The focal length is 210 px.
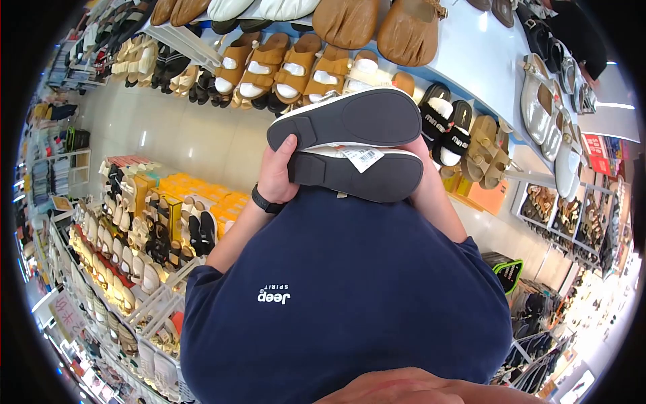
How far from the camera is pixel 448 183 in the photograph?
111.5 cm

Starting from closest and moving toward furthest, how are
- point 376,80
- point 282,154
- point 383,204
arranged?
1. point 282,154
2. point 383,204
3. point 376,80

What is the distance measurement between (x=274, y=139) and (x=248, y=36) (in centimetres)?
53.9

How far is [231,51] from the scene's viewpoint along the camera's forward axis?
44.2 centimetres

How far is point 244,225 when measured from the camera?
0.346m

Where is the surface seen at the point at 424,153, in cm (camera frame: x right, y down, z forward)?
(15.3, -8.9, 30.9)

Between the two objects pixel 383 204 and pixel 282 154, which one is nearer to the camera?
pixel 282 154

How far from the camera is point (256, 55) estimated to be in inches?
17.61

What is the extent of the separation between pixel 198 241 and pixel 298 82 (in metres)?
0.980

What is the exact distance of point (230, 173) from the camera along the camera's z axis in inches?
66.17

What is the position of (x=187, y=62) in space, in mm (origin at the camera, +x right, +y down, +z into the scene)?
(-538, -540, 483)

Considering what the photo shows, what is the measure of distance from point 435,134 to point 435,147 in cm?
5.7

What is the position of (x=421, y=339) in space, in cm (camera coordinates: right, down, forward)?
(8.5, 12.5, 15.2)

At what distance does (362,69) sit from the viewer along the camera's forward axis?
1.506 ft

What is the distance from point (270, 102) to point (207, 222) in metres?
0.726

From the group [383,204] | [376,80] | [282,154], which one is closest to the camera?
[282,154]

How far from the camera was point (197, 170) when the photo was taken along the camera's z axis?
5.475 ft

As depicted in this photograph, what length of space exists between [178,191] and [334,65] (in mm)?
1467

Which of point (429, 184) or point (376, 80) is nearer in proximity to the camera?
point (429, 184)

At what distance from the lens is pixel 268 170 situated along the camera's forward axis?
11.92 inches

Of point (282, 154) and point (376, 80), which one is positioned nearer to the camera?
point (282, 154)

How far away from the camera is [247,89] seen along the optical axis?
19.65 inches

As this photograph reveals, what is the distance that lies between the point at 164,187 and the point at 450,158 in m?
1.863
